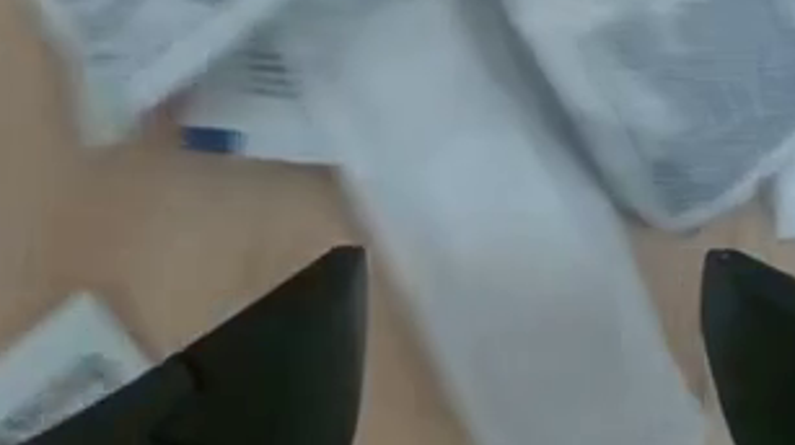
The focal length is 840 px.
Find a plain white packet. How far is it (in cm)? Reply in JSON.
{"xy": [493, 223], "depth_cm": 13.0}
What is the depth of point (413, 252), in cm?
12.9
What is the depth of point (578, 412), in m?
0.131
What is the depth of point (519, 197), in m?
0.129
